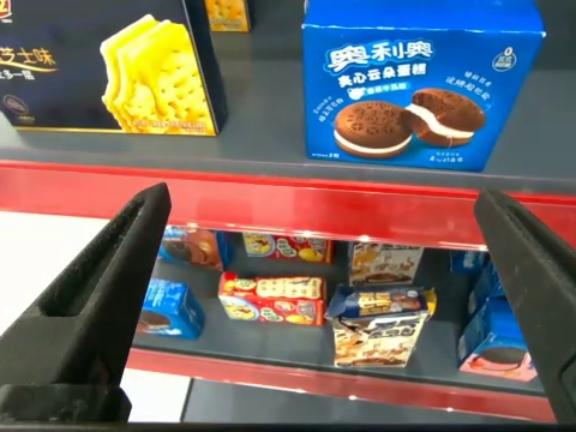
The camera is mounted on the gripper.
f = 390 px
- what depth is the point at (225, 205) at
Measure in centimeters. Round it. Just the number.
= 28
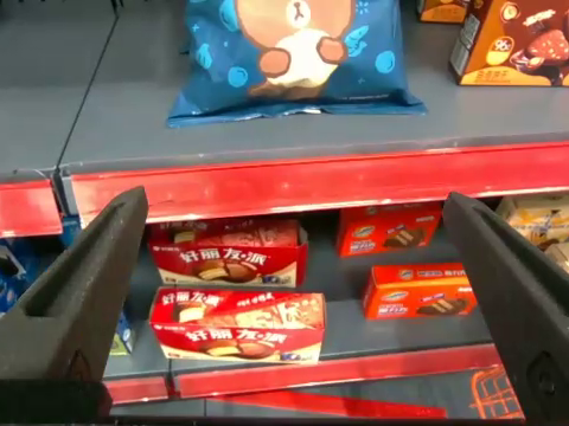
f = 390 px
- what depth is the point at (442, 375) at
Measure in centimeters. Round it. Just the number.
= 62
